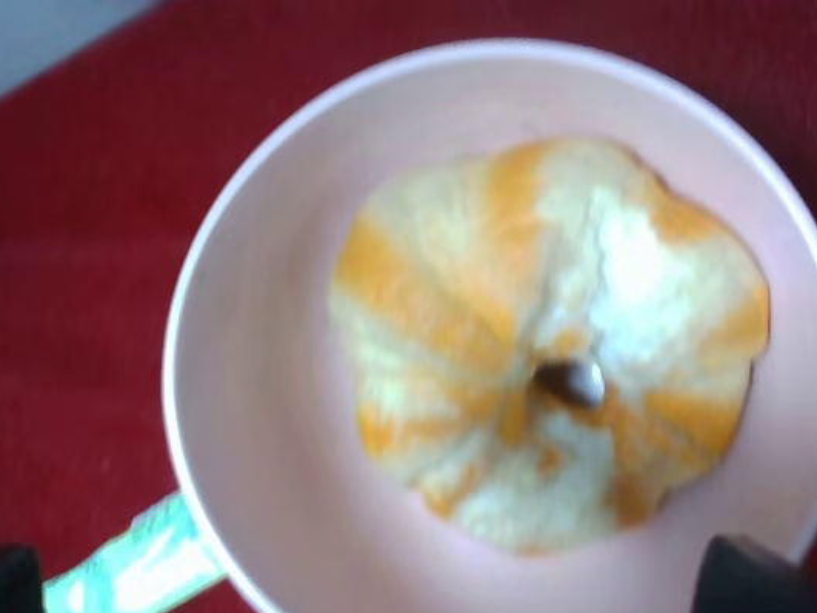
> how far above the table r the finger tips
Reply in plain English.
I'd estimate 0.159 meters.
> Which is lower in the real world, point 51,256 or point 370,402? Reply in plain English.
Point 51,256 is lower.
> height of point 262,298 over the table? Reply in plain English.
It's 0.047 meters up.
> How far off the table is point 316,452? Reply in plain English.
It's 0.028 meters up.
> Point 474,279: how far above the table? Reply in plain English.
Its height is 0.055 meters.
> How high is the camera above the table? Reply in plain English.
It's 0.280 meters up.
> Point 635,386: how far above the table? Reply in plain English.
It's 0.041 meters up.
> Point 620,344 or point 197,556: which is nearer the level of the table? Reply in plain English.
Point 197,556 is lower.
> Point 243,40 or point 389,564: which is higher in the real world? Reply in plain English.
It's point 389,564.
